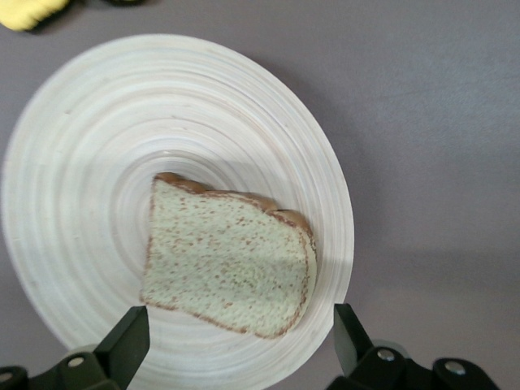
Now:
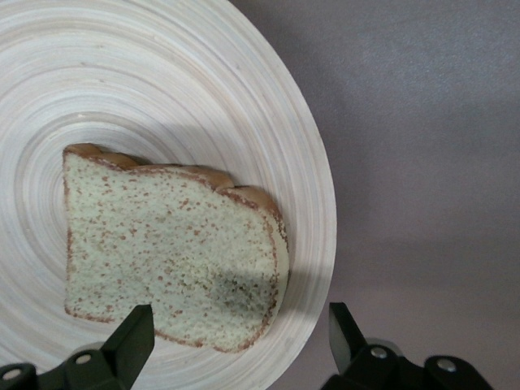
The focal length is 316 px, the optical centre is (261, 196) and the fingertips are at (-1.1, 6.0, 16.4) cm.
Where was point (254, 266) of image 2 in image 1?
[290, 270]
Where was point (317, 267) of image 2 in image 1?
[339, 272]
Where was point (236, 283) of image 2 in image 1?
[275, 282]
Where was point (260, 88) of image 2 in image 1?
[301, 141]
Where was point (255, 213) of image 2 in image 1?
[293, 230]
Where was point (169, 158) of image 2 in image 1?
[228, 186]
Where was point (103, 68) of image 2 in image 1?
[187, 120]
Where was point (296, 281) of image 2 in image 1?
[322, 283]
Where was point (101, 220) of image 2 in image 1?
[176, 230]
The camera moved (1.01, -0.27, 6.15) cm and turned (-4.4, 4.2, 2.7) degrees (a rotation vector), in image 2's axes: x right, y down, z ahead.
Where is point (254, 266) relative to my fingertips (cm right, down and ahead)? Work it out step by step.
Same point in image 1: (290, 270)
Lens distortion: small
Without the rotation = (290, 270) rotated by (4.4, -4.2, -2.7) degrees = (269, 244)
Parallax in y = 244 - 266 = -22 px
Pixels from centre = 244 - 196 = 48 px
Depth = (focal length × move down - pixels from centre × move ahead) / parallax = (316 × (-0.27) - 48 × 6.15) / (-22) = (-85.32 - 295.2) / (-22) = -380.52 / (-22) = 17.3 cm
Right of the camera = (x - centre x) × depth / focal length = (254 - 261) × 17.3 / 316 = -0.4 cm
Down from the camera = (y - centre y) × depth / focal length = (266 - 196) × 17.3 / 316 = 3.8 cm
From the fingertips = (right, down, depth) - fingertips = (-0.4, 3.8, 17.3) - (-1.1, 6.0, 16.4) = (0.7, -2.2, 0.9) cm
Is that point where the fingertips would close? no
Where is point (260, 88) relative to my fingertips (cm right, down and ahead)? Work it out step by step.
Same point in image 1: (301, 141)
Lens distortion: small
Without the rotation = (301, 141) rotated by (4.4, -4.2, -2.7) degrees = (275, 115)
Parallax in y = 115 - 88 = 27 px
Pixels from centre = 115 - 196 = -81 px
Depth = (focal length × move down - pixels from centre × move ahead) / parallax = (316 × (-0.27) - (-81) × 6.15) / 27 = (-85.32 - (-498.15)) / 27 = 412.83 / 27 = 15.3 cm
Right of the camera = (x - centre x) × depth / focal length = (260 - 261) × 15.3 / 316 = 0.0 cm
Down from the camera = (y - centre y) × depth / focal length = (88 - 196) × 15.3 / 316 = -5.2 cm
From the fingertips = (right, down, depth) - fingertips = (0.0, -5.2, 15.3) - (-1.1, 6.0, 16.4) = (1.1, -11.2, -1.1) cm
Is that point where the fingertips would close? no
